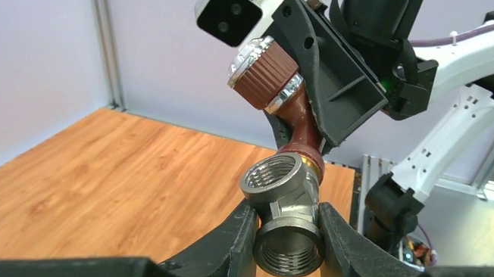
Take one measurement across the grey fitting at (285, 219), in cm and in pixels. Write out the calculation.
True size ≈ 4.8 cm
Opposite edges: (273, 155), (297, 276)
Size in pixels = √((297 - 273)² + (276 - 155)²) = 123 px
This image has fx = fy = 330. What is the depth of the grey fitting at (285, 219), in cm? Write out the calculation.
Depth = focal length × true size / size in pixels = 330 × 4.8 / 123 = 12.9 cm
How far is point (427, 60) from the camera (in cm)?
35.4
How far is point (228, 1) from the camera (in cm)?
24.7
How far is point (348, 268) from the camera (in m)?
0.075
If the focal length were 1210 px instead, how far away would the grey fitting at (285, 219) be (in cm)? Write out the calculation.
Depth = focal length × true size / size in pixels = 1210 × 4.8 / 123 = 47.2 cm
